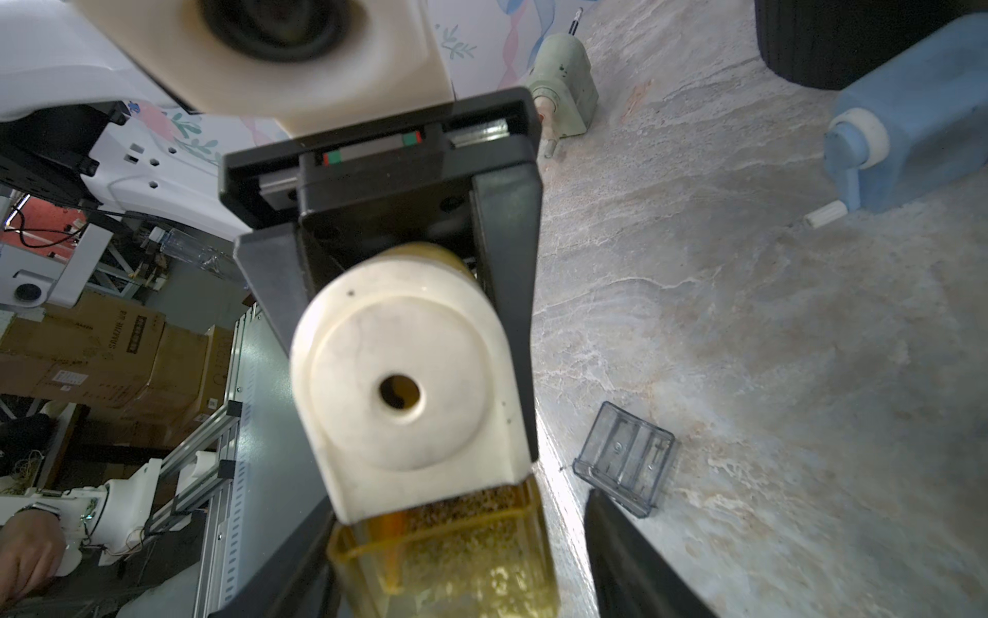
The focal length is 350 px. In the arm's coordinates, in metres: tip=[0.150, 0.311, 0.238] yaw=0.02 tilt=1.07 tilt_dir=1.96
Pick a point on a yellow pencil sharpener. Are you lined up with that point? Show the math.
Yellow pencil sharpener: pixel (405, 384)
Where the gripper would land if it went straight down: (474, 506)
Offset right in the picture ~ 0.009 m (as if seen from straight overhead; perspective puts the point's pixel left of the landing spot)
Offset up in the picture ~ 0.020 m
Picture right, in the arm's axes = (cos(yaw), sin(yaw)) = (cos(0.02), sin(0.02)) = (1.000, 0.020)
Picture up, in the arm's axes = (-sin(yaw), cos(yaw)) = (-0.020, 1.000)
Move = offset right * picture right + offset up * picture up = 0.009 * (1.000, 0.020) + 0.020 * (-0.020, 1.000) = (0.009, 0.020) m
New position = tip + move = (0.150, 0.311) + (0.009, 0.020) = (0.159, 0.331) m
Distance to move = sqrt(0.009**2 + 0.020**2) = 0.022 m
Lined up (within 0.02 m)? 0.022 >= 0.02, so no
